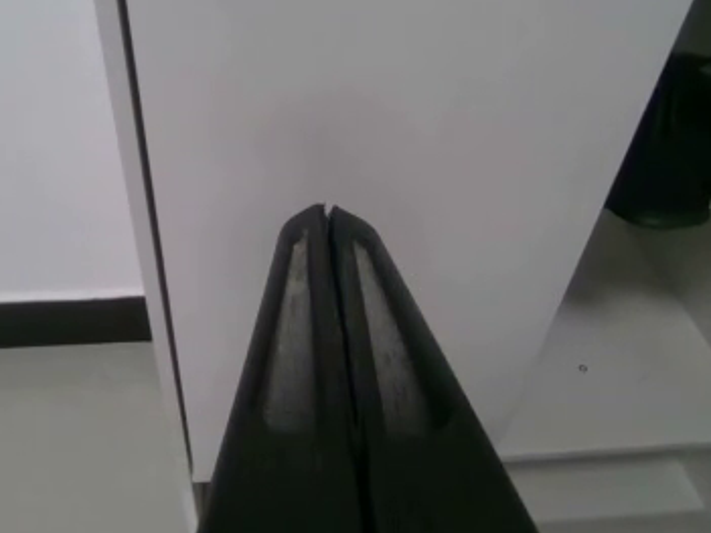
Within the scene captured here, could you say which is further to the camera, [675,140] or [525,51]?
[675,140]

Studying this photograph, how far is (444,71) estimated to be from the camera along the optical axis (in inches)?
11.32

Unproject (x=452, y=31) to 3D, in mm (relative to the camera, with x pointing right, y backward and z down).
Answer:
(38, -275, -95)

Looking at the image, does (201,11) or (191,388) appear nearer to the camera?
(201,11)

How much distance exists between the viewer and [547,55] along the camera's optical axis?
294 mm

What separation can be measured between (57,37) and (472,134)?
375mm

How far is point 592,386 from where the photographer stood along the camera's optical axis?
62.3 centimetres

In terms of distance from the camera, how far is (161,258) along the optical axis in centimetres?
32.1

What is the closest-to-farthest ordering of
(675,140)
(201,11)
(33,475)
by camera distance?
(201,11)
(675,140)
(33,475)

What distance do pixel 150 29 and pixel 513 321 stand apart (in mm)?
279

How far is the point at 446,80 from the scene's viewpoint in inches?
11.43

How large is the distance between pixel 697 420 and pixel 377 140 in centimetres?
45.6

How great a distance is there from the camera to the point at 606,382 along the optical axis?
0.63 metres

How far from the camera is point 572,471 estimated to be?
27.80 inches

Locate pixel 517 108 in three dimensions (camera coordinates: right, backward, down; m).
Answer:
(0.071, -0.310, -0.071)

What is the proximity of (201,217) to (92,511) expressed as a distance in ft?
1.46

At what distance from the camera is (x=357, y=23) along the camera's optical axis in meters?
0.26

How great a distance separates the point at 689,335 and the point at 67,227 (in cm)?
61.6

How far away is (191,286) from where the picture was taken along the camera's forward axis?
339mm

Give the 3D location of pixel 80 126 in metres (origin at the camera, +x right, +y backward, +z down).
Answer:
(-0.248, -0.568, -0.126)

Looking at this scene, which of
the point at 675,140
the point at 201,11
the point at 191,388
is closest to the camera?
the point at 201,11

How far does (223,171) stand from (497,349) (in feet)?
0.75

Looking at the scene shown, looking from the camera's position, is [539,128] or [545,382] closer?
[539,128]
